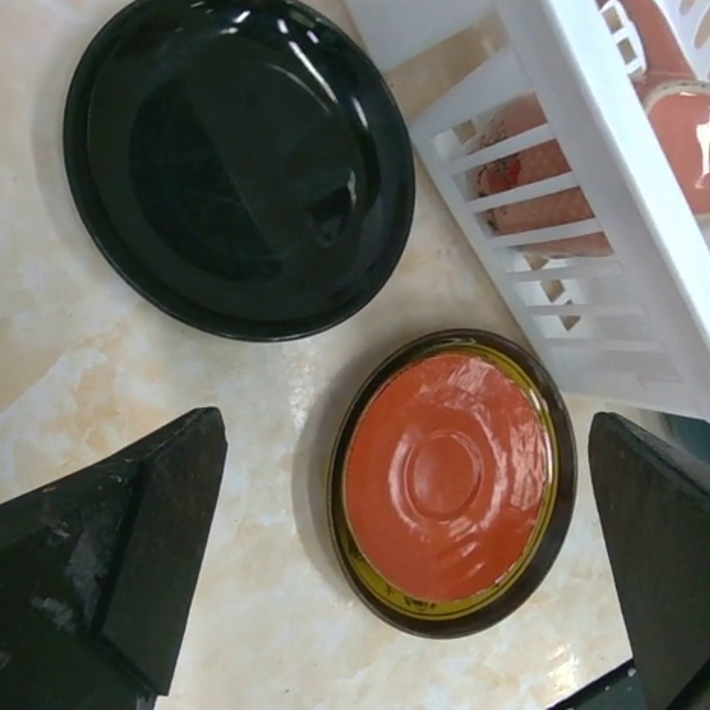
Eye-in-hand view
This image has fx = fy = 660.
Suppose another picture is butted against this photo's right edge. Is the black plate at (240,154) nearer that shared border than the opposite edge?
No
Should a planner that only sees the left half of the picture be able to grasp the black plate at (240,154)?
Yes
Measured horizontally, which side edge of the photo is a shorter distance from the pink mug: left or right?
Right
